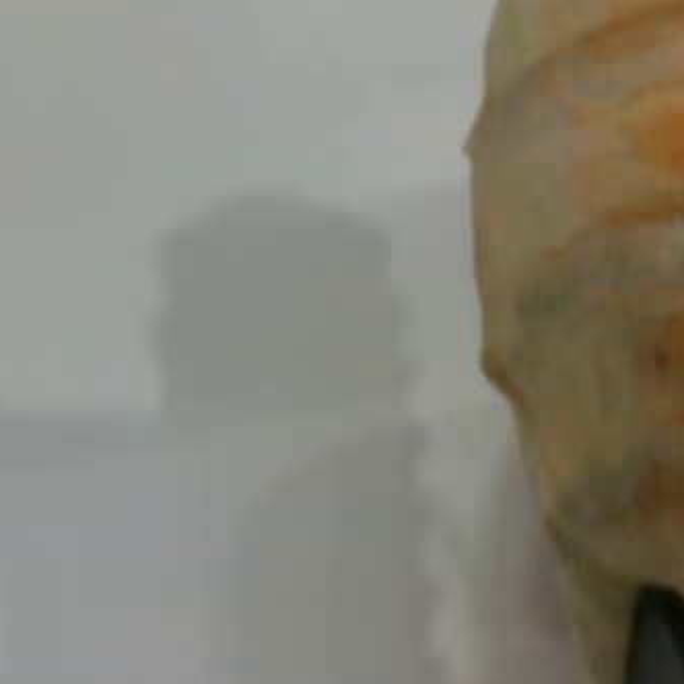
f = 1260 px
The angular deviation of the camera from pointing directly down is 16°.
